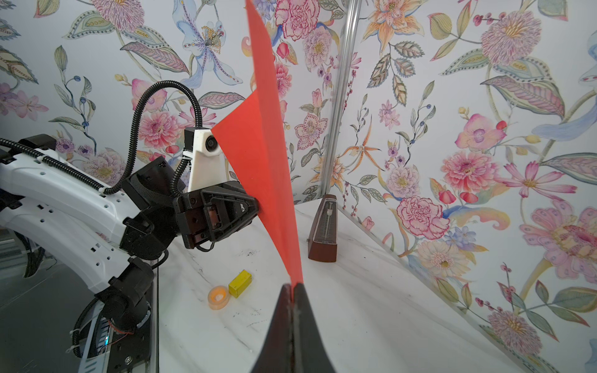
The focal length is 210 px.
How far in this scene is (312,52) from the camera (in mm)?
772

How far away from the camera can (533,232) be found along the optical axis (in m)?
0.463

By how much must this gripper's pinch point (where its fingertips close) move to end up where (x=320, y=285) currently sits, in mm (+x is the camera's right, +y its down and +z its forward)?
(87, 246, 510)

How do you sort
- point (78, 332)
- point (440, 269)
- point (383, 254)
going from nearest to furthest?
point (78, 332), point (440, 269), point (383, 254)

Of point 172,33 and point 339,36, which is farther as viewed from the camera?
point 339,36

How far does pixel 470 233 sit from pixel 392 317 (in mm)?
299

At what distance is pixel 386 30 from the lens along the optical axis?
0.688 meters

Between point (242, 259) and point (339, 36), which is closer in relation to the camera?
point (242, 259)

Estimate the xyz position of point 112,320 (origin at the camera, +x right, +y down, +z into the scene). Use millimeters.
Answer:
(-358, 272, 418)

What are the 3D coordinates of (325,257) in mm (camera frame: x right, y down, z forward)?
(113, 246, 674)

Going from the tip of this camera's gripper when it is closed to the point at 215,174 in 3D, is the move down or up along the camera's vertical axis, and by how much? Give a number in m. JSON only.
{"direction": "up", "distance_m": 0.053}

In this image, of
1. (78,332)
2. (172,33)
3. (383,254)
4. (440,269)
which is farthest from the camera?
(383,254)

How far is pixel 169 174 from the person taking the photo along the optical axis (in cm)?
32.5

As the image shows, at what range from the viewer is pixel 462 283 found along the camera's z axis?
0.594 m

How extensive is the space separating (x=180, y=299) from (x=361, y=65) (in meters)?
0.921

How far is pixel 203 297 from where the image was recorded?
0.545 metres

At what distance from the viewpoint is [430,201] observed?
643 millimetres

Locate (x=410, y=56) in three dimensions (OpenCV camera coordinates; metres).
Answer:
(0.367, -0.343, 0.636)

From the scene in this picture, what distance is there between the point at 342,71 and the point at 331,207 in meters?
0.537

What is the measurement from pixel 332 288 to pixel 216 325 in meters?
0.316

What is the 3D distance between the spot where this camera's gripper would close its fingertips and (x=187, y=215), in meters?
0.209

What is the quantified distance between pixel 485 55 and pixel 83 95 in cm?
99.0

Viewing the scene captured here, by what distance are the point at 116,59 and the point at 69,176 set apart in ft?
1.210

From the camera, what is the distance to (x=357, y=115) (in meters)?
0.843

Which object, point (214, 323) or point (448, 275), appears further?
point (448, 275)

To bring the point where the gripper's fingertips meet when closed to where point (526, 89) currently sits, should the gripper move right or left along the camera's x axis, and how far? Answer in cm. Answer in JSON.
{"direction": "right", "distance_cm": 50.2}

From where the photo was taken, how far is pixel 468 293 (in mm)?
583
